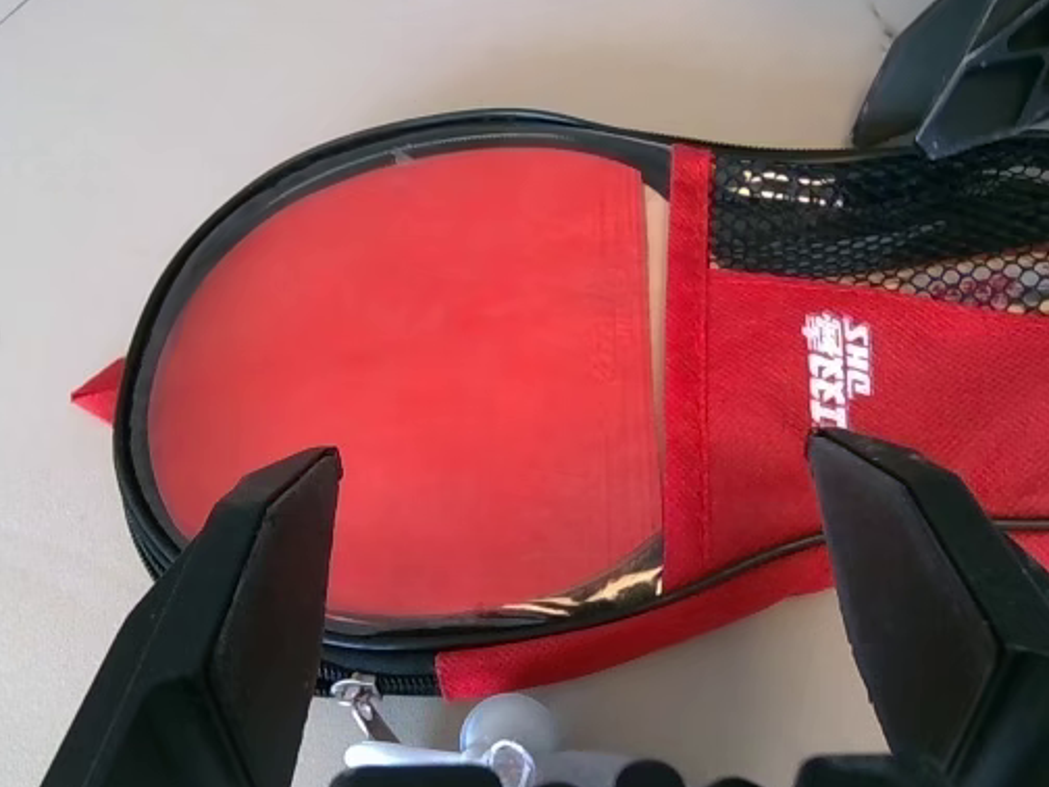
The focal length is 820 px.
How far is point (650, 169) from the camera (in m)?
0.233
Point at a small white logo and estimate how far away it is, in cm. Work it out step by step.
Position in the image: (837, 340)
Edge pixels: (810, 371), (868, 366)
Size in pixels = √((868 - 810)² + (371 - 366)²) = 58 px
Real size ≈ 1.3 cm
Distance = focal length · real size / size in pixels = 820 · 1.3 / 58 = 18.4 cm
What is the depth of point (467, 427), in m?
0.203
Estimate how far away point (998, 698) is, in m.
0.073
